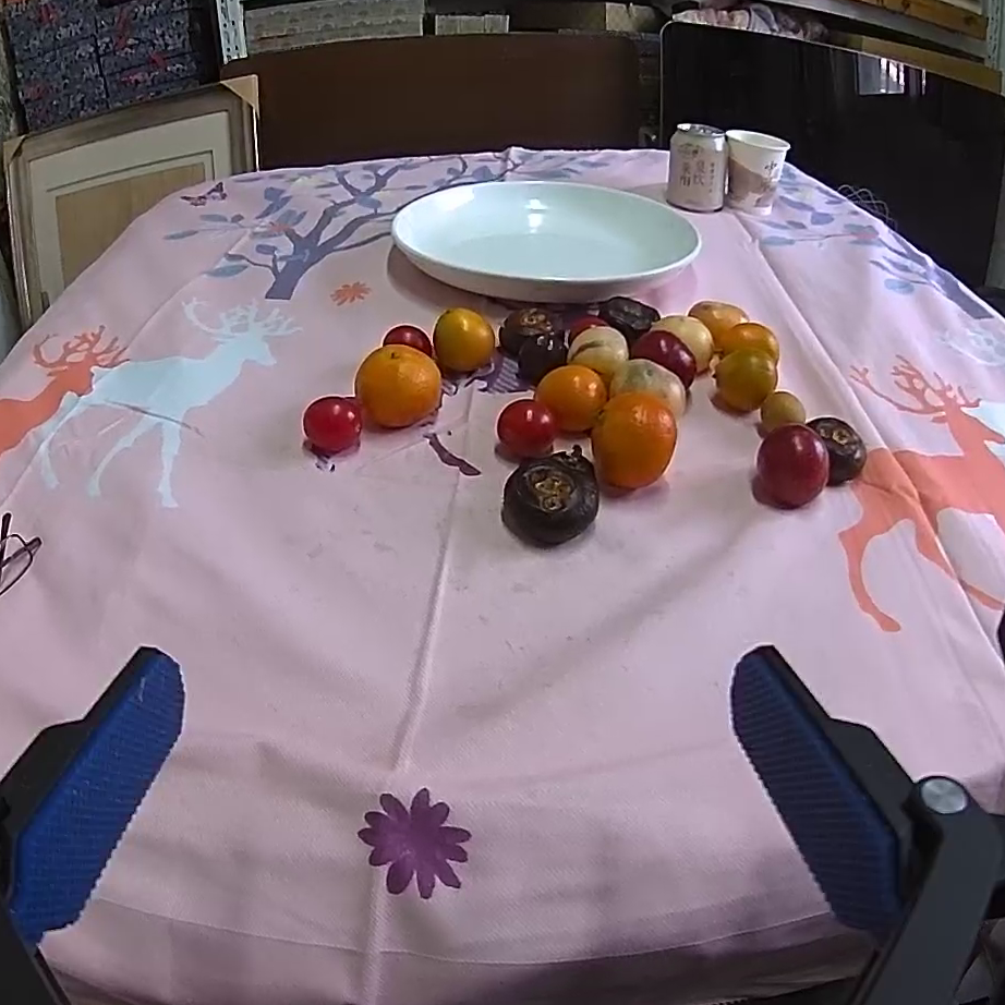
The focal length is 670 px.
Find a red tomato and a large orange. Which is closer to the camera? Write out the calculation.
Red tomato: pixel (335, 416), depth ≈ 34.4 cm
Large orange: pixel (638, 426), depth ≈ 30.2 cm
Comparison: 30.2 < 34.4
Answer: large orange
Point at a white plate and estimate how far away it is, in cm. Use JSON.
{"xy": [493, 240], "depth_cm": 56.5}
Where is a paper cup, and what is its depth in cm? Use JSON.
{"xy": [752, 170], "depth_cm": 61.4}
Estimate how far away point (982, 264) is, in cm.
130.1
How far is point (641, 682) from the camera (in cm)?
23.1
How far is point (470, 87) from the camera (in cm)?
123.8
